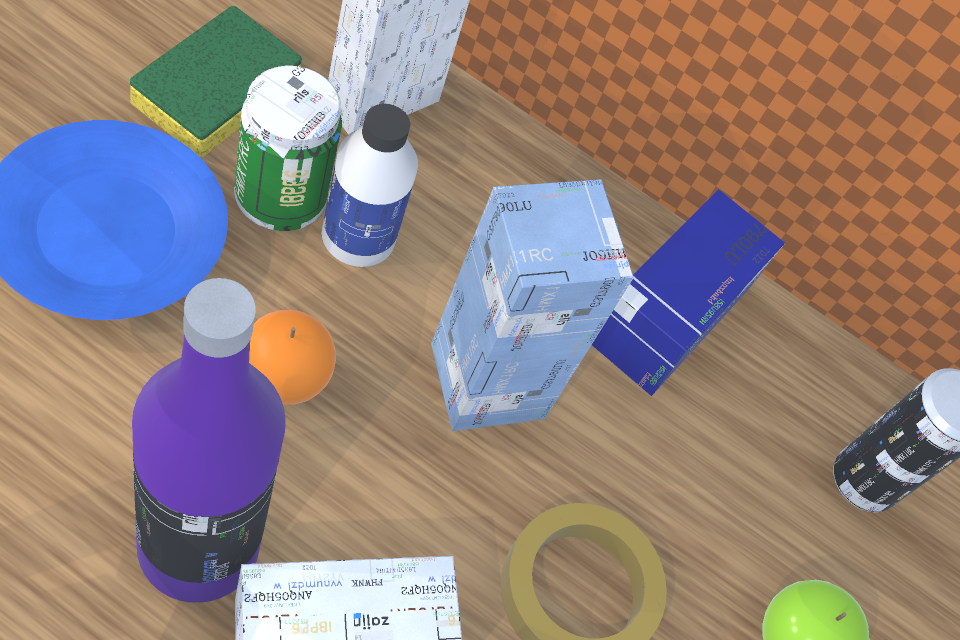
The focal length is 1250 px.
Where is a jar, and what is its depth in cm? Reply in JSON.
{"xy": [287, 147], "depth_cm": 83.0}
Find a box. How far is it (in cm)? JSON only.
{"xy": [528, 301], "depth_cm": 71.9}
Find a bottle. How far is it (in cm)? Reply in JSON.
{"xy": [370, 188], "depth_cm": 83.6}
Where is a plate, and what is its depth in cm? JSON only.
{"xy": [107, 219], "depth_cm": 88.6}
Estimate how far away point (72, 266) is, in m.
0.86
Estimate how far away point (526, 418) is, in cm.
87.9
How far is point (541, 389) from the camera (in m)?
0.84
